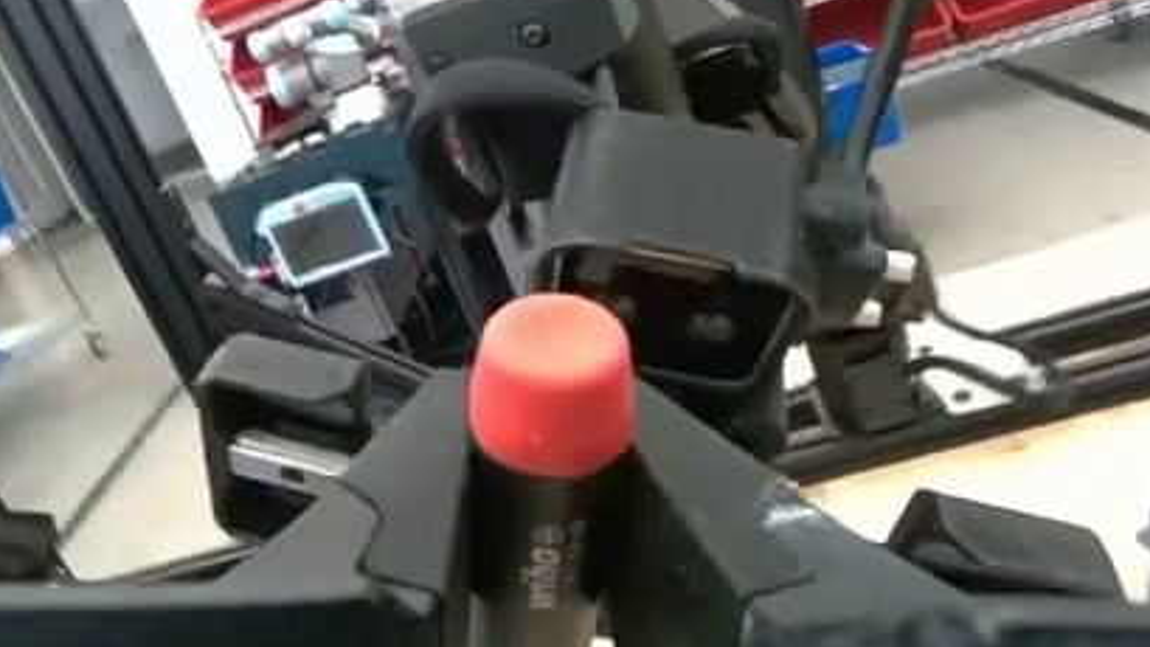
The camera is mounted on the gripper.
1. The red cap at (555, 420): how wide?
About 1.4 cm
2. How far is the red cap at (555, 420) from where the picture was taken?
About 7.6 cm
